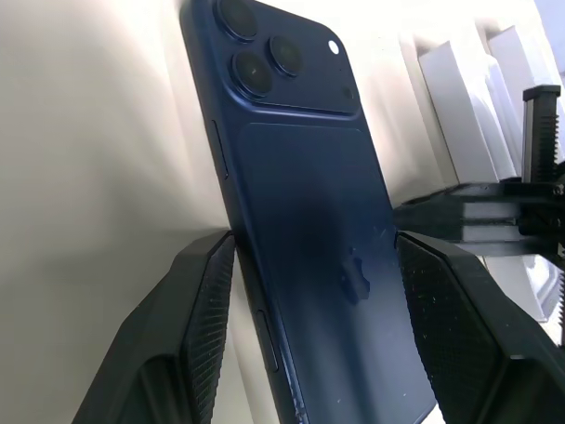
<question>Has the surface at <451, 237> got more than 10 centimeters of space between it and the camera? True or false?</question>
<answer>true</answer>
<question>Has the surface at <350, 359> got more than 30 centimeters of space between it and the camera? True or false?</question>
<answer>false</answer>
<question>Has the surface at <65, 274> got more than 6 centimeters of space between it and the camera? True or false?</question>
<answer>true</answer>
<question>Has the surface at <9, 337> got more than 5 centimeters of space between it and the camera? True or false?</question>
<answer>true</answer>
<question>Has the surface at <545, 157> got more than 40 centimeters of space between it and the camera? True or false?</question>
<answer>false</answer>
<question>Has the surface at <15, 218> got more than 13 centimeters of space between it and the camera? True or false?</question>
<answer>false</answer>
